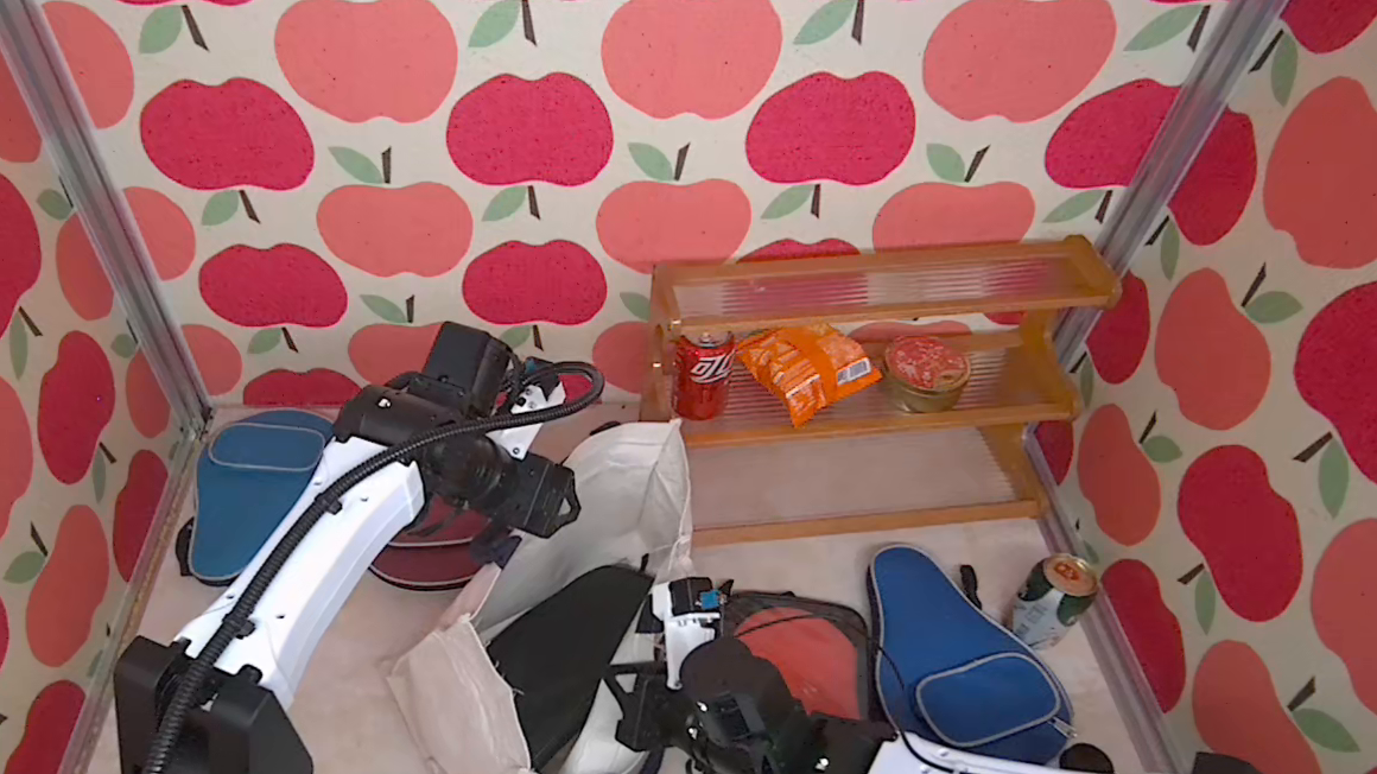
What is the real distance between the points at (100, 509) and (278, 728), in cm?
69.0
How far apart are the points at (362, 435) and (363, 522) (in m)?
0.07
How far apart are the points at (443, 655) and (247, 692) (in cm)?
34.0
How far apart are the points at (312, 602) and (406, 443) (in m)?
0.13
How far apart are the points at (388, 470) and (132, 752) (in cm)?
21.9
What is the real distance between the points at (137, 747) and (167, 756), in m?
0.07
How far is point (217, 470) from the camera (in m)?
1.11
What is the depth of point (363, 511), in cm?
55.0
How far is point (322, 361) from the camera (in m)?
1.21
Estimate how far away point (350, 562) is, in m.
0.55
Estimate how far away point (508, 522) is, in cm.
74.7
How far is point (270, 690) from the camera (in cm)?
46.6
